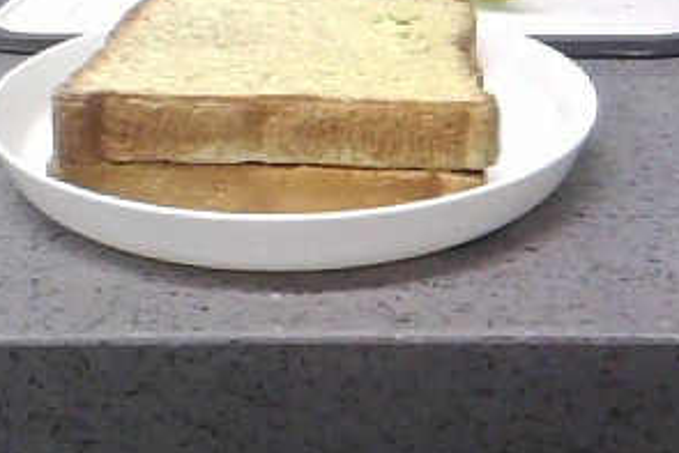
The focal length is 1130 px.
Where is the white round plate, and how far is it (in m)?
(539, 102), 0.375 m
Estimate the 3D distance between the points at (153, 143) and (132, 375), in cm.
6.2
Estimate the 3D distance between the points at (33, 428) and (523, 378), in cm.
11.6
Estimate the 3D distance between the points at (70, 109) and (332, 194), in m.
0.070
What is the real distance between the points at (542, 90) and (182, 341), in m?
0.169
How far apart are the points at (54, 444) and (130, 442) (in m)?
0.018
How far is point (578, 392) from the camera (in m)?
0.264
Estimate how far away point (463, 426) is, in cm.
26.8
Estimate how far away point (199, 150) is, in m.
0.291
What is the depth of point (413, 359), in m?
0.261
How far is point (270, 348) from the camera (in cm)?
26.1
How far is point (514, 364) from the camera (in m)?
0.261
